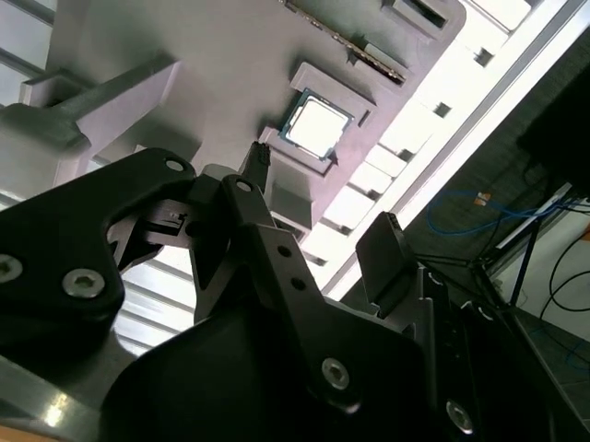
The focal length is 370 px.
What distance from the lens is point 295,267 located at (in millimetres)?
85

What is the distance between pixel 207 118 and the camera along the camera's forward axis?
0.25m

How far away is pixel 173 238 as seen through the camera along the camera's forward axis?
10.5 centimetres

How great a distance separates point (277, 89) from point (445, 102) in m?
0.12

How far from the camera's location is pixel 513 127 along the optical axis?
112.1 cm

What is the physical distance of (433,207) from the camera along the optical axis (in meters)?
1.29

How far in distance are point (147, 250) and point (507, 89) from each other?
25.4 cm

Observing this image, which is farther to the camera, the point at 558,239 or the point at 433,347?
the point at 558,239

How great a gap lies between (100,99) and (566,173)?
4.207 ft

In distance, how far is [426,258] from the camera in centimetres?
133.6

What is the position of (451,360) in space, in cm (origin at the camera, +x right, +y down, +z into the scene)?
(3.5, 3.2, 8.1)

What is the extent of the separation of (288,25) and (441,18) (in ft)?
0.29

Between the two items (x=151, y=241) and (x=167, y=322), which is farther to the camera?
(x=167, y=322)

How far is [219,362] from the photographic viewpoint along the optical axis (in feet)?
0.21

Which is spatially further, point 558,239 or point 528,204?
point 528,204

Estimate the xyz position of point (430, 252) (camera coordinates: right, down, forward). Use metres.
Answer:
(0.522, 0.130, 1.399)

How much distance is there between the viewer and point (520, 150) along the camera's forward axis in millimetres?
1161

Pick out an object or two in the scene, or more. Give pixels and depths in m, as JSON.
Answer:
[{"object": "cpu", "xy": [316, 127], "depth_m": 0.242}]
